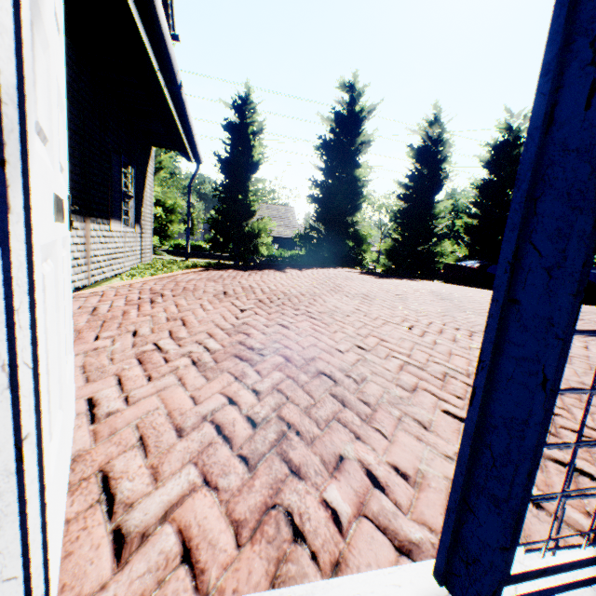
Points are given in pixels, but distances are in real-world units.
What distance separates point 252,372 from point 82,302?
318 cm

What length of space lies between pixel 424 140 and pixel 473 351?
59.6 ft

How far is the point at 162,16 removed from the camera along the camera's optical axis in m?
3.24

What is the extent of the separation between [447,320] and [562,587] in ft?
14.6

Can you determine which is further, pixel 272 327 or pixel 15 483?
pixel 272 327

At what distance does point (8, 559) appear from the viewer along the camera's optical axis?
1.91 feet

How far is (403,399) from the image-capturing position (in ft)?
7.63

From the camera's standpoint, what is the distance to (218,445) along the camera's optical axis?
5.37 feet

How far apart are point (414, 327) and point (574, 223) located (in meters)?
4.02

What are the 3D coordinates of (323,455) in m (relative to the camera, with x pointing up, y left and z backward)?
(-0.87, -0.14, -1.63)

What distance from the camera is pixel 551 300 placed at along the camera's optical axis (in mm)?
700

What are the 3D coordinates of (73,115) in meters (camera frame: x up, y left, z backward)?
(2.65, 3.27, -4.33)

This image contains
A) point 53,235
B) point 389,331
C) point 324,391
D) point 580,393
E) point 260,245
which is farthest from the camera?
point 260,245

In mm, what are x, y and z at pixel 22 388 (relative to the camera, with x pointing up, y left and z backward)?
(-171, 519, -562)

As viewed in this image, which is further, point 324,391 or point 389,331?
point 389,331

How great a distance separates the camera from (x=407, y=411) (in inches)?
85.0

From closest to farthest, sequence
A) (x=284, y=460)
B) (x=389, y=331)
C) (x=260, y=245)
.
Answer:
(x=284, y=460), (x=389, y=331), (x=260, y=245)

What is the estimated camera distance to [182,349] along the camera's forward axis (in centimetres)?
287

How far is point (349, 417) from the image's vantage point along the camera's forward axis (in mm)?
2012

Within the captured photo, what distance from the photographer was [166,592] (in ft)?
3.14

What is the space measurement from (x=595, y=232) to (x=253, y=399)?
196 cm

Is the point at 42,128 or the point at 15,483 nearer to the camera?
the point at 15,483

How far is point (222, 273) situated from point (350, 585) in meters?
7.62
